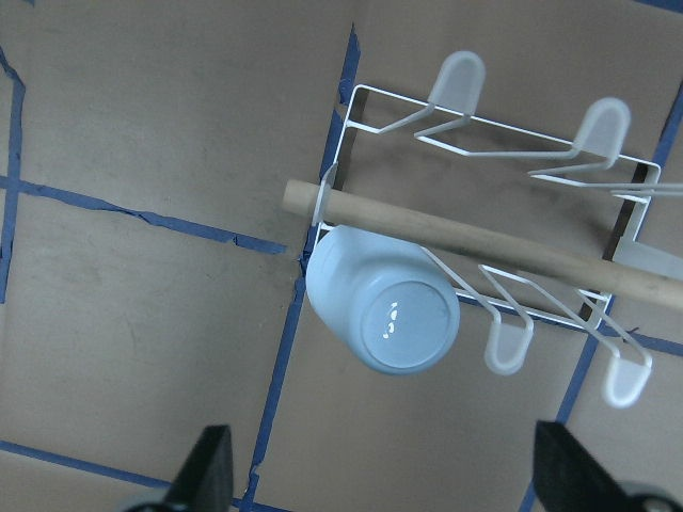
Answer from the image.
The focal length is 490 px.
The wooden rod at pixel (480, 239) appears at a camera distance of 20.9 cm.
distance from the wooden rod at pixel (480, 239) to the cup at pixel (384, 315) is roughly 5.6 cm
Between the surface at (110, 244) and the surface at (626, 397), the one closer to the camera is the surface at (626, 397).
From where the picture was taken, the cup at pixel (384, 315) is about 23.0 cm away.
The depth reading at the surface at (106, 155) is 37.8 cm.
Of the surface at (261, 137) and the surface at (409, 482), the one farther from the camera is the surface at (409, 482).
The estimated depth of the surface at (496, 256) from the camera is 21.2 cm.
